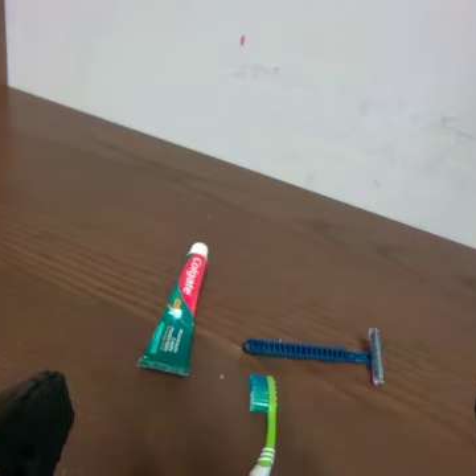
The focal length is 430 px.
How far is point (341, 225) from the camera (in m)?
0.560
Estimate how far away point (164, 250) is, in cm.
41.6
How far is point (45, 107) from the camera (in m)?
0.637
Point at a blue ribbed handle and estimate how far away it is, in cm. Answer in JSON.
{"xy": [262, 348], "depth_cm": 33.2}
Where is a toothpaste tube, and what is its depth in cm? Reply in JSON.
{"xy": [164, 357], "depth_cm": 29.6}
